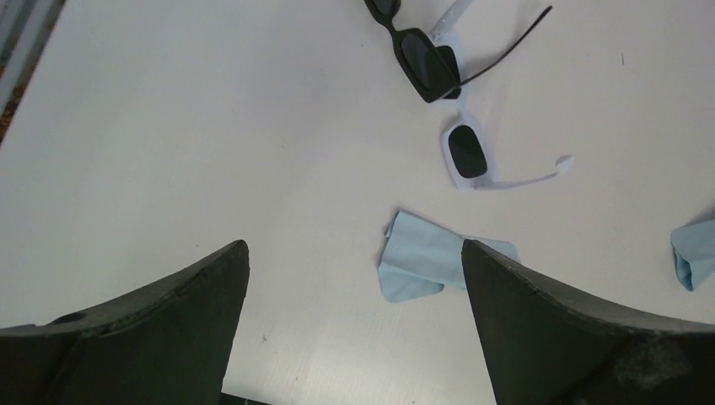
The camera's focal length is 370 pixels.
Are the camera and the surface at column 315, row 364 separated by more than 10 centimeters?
yes
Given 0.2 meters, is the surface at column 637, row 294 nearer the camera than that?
no
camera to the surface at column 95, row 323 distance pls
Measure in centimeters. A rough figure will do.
It's about 7 centimeters away.
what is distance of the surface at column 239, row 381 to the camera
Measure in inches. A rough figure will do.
It's about 12 inches away.
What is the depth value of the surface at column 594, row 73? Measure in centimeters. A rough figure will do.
Depth: 37 centimeters.
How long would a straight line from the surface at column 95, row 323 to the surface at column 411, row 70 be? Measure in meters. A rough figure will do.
About 0.31 meters apart.
